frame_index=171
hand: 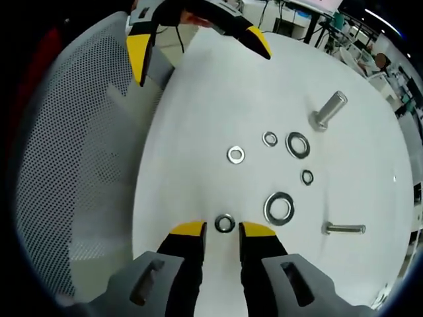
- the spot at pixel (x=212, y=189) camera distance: 14 cm
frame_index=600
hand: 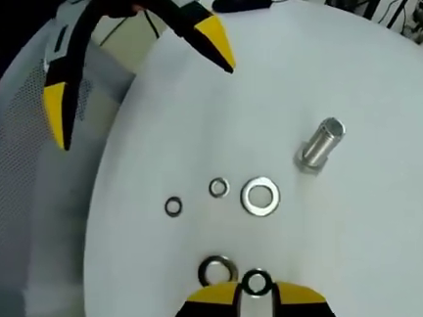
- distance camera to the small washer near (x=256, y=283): 11 cm
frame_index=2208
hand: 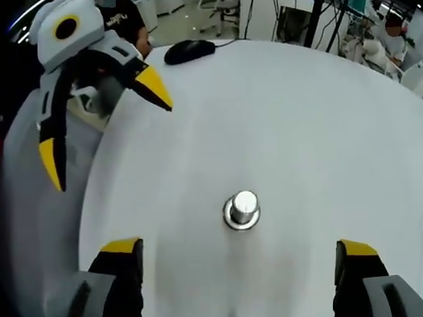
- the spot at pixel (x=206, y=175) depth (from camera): 20 cm
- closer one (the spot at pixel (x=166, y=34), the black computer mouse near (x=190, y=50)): the black computer mouse near (x=190, y=50)
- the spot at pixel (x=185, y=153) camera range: 22 cm
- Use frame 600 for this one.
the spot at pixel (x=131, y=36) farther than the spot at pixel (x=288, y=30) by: 108 cm
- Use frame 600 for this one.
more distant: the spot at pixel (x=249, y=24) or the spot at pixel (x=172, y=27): the spot at pixel (x=249, y=24)
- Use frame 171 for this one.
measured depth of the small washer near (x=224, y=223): 13 cm
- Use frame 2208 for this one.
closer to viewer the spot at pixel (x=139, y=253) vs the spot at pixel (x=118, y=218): the spot at pixel (x=139, y=253)
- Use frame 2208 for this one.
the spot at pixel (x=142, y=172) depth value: 21 cm
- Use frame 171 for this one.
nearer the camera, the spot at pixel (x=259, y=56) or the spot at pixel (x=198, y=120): the spot at pixel (x=198, y=120)
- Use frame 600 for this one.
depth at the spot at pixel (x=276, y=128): 21 cm
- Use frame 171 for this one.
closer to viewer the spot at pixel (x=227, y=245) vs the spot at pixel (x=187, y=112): the spot at pixel (x=227, y=245)
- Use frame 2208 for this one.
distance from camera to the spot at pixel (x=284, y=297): 12 cm
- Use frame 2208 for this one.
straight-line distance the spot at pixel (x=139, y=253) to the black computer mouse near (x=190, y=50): 36 cm
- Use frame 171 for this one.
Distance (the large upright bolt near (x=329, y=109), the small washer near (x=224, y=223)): 18 cm
